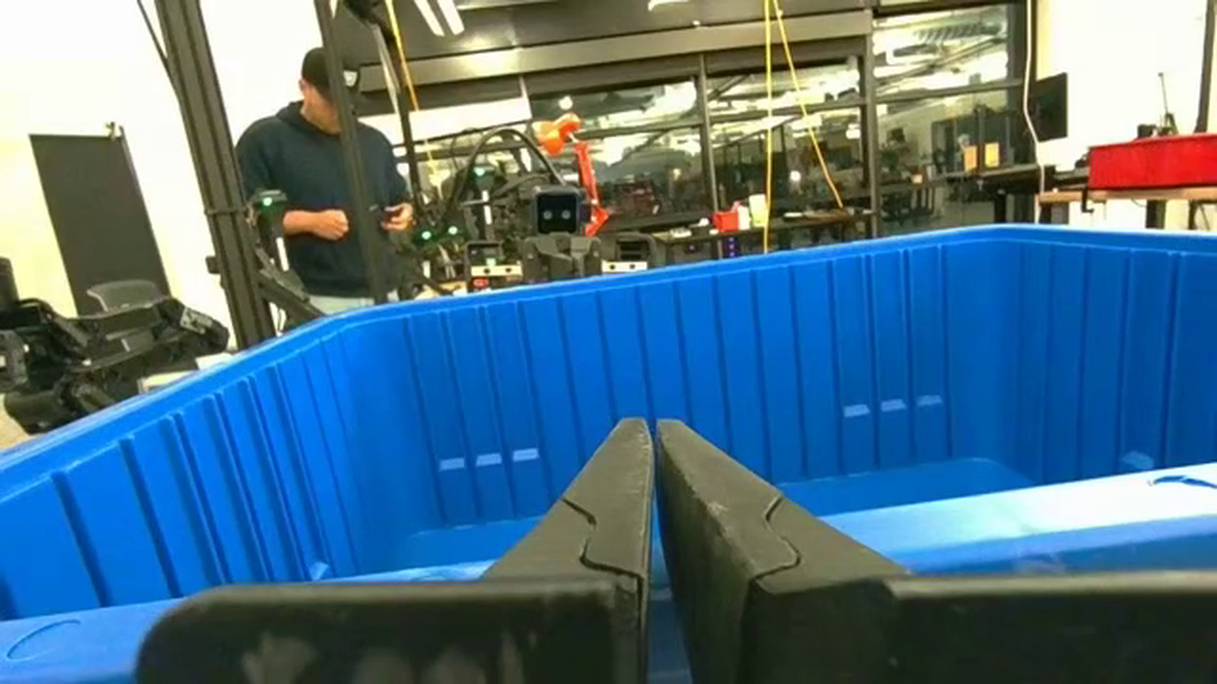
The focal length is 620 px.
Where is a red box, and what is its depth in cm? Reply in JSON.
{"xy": [1155, 162], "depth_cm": 274.5}
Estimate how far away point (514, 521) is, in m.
0.519
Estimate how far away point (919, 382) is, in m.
0.516
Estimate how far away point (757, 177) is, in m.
5.152
